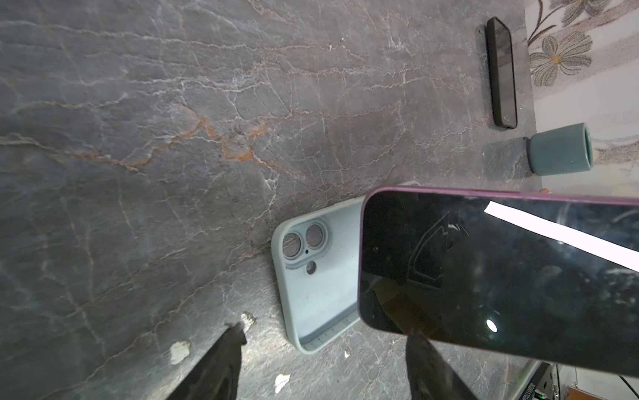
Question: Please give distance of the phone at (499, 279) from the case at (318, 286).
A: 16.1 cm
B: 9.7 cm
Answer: B

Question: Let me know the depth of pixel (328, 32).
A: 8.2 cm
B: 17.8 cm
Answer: B

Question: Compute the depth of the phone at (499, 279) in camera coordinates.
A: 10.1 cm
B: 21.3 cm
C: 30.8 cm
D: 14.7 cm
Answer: A

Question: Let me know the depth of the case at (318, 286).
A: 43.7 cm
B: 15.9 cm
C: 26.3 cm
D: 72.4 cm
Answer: B

